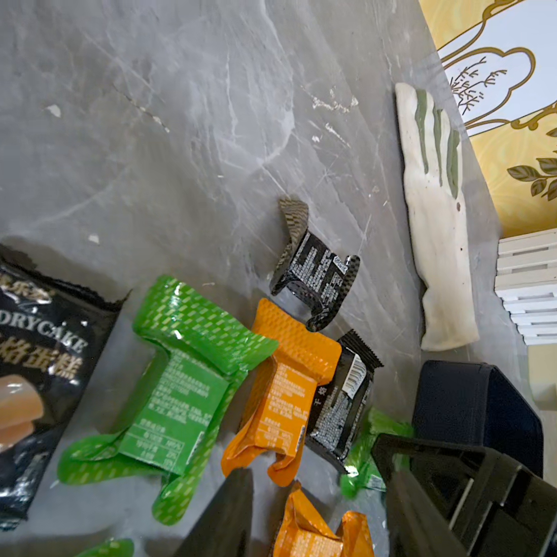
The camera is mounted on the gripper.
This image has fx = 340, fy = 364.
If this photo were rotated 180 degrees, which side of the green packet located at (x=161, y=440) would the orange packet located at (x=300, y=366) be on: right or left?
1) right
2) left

2

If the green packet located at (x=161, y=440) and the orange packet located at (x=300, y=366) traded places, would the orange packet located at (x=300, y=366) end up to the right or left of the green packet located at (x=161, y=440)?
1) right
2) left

2

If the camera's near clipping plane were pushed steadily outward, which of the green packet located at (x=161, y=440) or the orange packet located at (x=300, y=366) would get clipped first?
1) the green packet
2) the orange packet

1

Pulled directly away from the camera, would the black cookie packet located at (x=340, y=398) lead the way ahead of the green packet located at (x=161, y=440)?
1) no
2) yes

2

